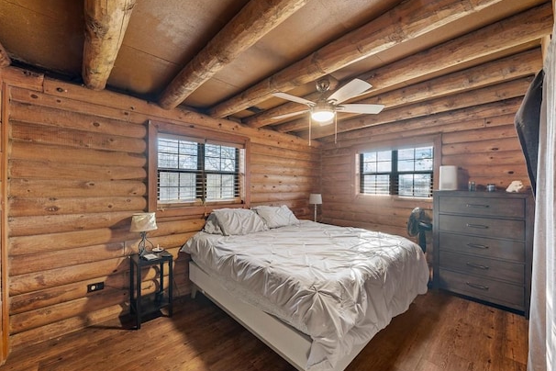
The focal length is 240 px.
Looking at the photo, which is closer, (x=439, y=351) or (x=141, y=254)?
(x=439, y=351)

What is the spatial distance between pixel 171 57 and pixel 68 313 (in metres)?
2.72

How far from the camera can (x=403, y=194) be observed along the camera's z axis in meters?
4.27

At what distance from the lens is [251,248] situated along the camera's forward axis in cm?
259

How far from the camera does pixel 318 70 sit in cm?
197

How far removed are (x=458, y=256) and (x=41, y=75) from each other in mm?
5118

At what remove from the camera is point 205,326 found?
252cm

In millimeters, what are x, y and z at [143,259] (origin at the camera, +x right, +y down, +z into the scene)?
(-1451, 795, 2587)

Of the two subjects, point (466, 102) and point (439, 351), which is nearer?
point (439, 351)

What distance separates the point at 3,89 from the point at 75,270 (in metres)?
1.78

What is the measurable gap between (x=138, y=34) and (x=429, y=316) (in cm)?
390

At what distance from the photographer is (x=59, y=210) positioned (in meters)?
2.38

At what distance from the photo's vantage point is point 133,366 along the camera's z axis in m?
1.96

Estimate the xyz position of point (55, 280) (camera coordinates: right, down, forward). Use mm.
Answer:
(-2198, 936, 2369)

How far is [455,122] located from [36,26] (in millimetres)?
4741

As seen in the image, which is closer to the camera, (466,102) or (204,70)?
(204,70)

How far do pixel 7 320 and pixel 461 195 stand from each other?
16.4ft

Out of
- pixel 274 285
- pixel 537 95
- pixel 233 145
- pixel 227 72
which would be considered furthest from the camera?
pixel 233 145

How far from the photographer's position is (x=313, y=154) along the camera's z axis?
5.23 metres

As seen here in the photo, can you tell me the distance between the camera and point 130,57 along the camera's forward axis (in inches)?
82.8

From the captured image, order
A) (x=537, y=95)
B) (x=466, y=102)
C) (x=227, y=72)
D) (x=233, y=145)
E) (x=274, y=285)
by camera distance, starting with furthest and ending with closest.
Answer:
(x=233, y=145)
(x=466, y=102)
(x=227, y=72)
(x=274, y=285)
(x=537, y=95)

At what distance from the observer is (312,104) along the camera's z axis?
2.47 metres

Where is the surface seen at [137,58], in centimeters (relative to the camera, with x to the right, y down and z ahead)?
(-126, -113, 212)
